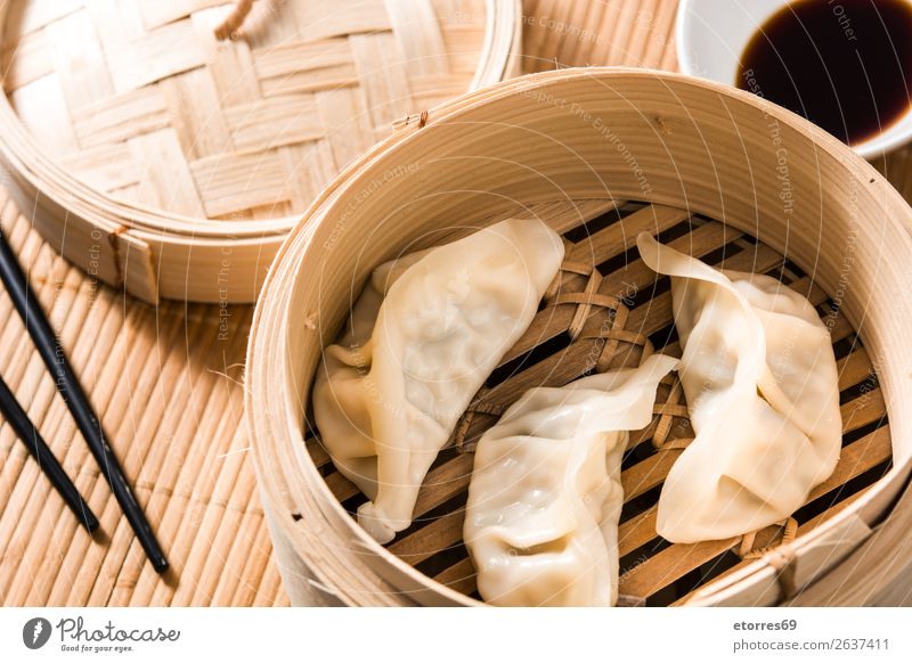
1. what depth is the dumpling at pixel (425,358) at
About 433 mm
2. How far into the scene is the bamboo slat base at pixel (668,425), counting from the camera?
About 430 mm
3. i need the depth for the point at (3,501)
About 479 mm
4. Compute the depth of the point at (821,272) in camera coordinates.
About 441 mm
